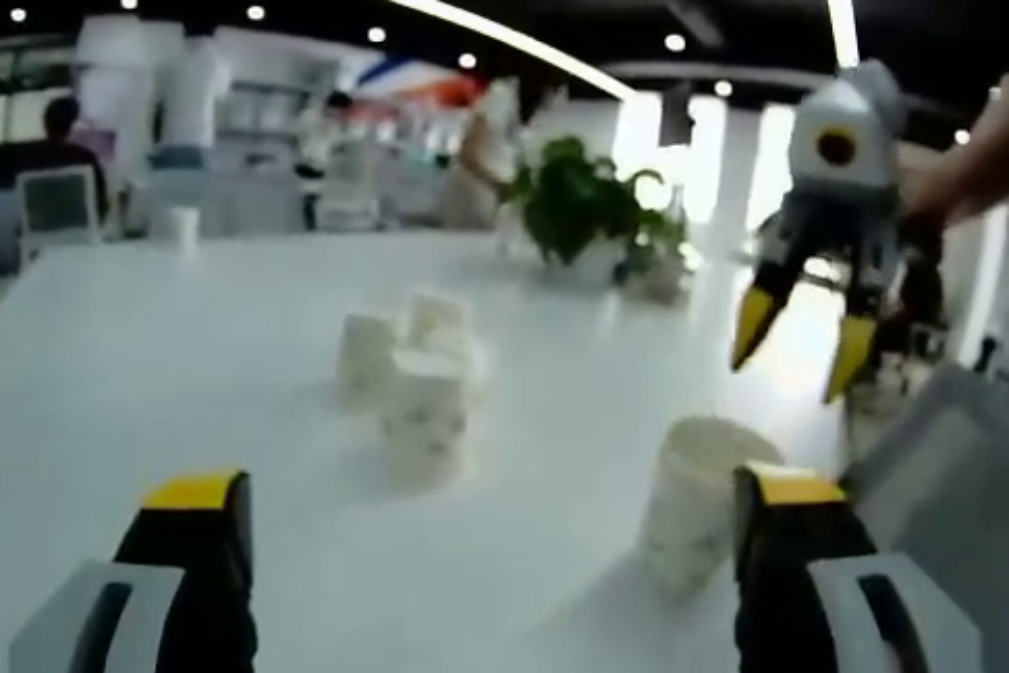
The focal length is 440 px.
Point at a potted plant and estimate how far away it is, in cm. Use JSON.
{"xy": [586, 221], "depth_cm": 83.6}
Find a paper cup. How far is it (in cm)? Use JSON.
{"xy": [688, 518], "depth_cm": 17.7}
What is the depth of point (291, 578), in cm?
18.1
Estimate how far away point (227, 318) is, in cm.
49.5
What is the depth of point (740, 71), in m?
3.803
